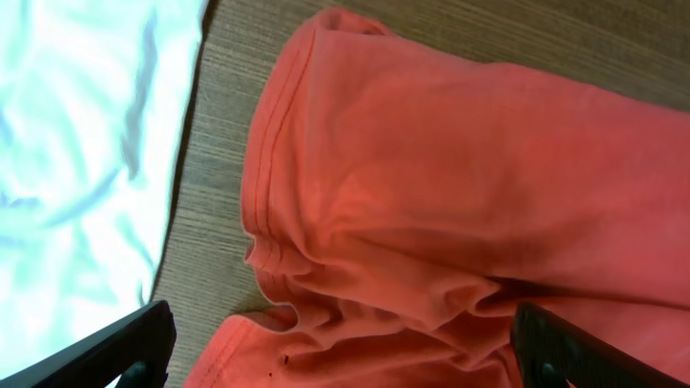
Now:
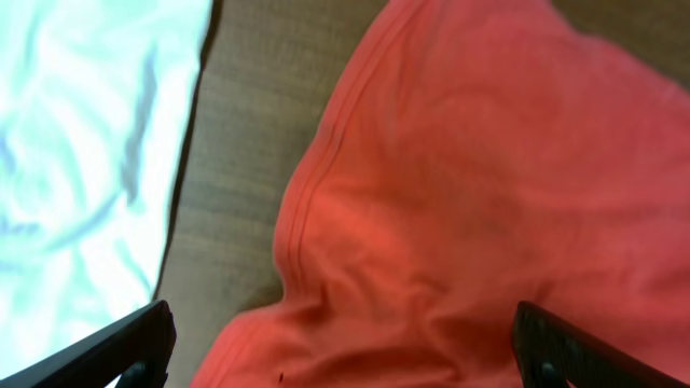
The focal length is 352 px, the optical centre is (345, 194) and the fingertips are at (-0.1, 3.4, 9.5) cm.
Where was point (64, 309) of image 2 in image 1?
[66, 286]
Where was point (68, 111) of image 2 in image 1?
[66, 82]
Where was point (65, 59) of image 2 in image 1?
[61, 27]
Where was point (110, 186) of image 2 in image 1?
[111, 160]
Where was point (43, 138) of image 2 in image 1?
[41, 111]
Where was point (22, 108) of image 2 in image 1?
[18, 79]
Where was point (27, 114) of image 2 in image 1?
[24, 86]
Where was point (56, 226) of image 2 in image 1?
[57, 201]
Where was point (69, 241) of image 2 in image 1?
[70, 216]
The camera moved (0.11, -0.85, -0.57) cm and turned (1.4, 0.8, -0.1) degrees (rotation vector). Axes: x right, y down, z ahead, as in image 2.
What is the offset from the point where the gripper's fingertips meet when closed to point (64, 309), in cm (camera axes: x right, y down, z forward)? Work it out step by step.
In image 1: (66, 286)
Lens distortion: small, but there's too little parallax to triangulate reliably
Estimated depth ≈ 16.6 cm
Right of the camera ≈ -13.5 cm
Down from the camera ≈ 5.5 cm
From the fingertips = (right, down, depth) − fingertips = (-13.5, 5.5, 16.6) − (-0.1, 3.4, 9.5) = (-13.4, 2.1, 7.1) cm
Would the fingertips close on that exact spot? no
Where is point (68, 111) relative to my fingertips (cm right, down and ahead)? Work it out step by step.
In image 1: (66, 82)
Lens distortion: small
Corrected for the turn = (66, 82) rotated by (-1.4, -0.8, 0.1) degrees = (60, 90)
Shift in y = 90 − 111 = -21 px
Pixels from centre = 90 − 194 = -104 px
Depth = (focal length × move down − pixels from centre × move ahead) ÷ shift = (352 × (-0.85) − (-104) × (-0.57)) ÷ (-21) = (-299.2 − 59.28) ÷ (-21) = -358.48 ÷ (-21) = 17.1 cm
Right of the camera ≈ -13.7 cm
Down from the camera ≈ -4.1 cm
From the fingertips = (right, down, depth) − fingertips = (-13.7, -4.1, 17.1) − (-0.1, 3.4, 9.5) = (-13.6, -7.5, 7.6) cm
Would the fingertips close on that exact spot? no
